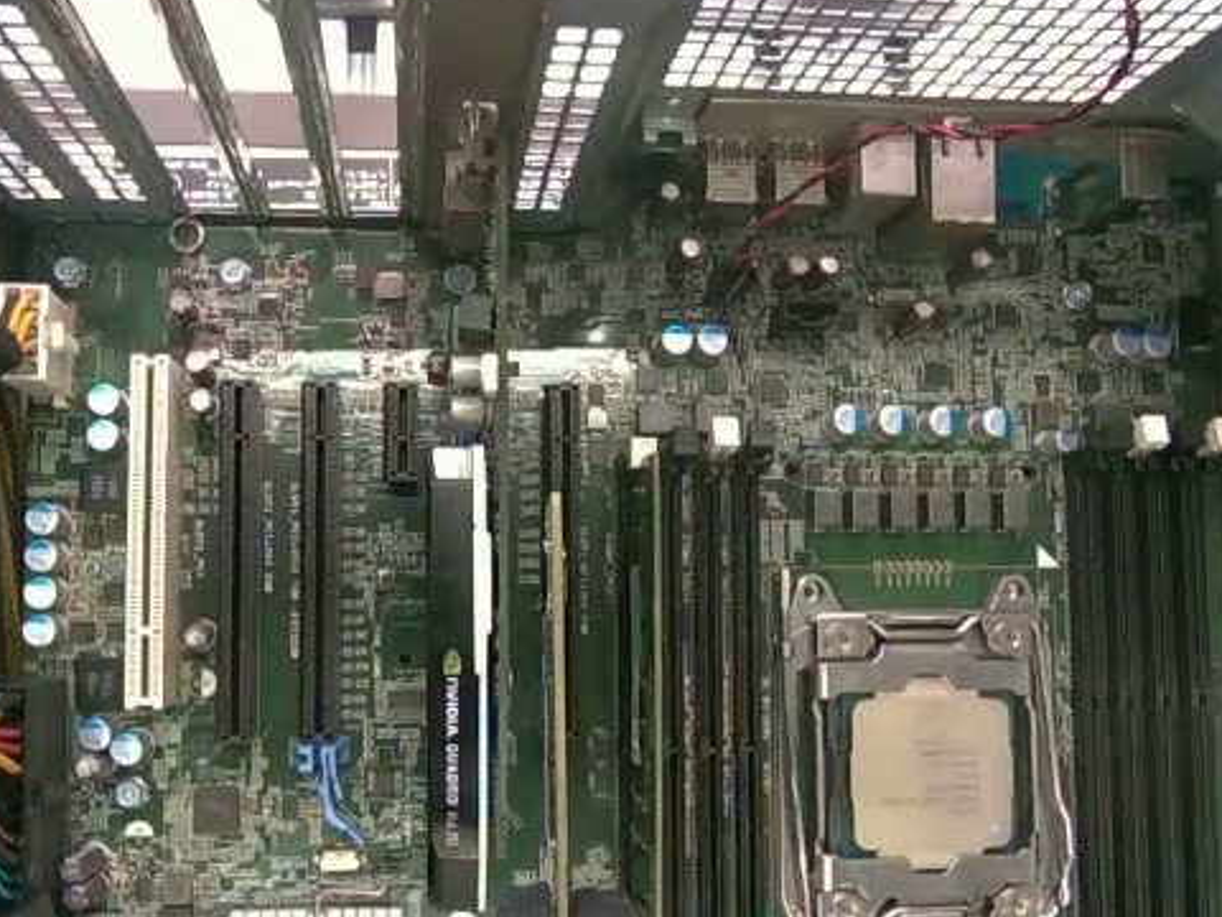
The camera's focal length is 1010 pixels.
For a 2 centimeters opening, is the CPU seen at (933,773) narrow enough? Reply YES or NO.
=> NO
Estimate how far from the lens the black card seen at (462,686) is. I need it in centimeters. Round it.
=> I'd estimate 19 centimeters.
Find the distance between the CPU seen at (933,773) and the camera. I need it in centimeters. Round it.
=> I'd estimate 26 centimeters.
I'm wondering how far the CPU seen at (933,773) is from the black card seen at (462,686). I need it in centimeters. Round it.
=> My estimate is 14 centimeters.
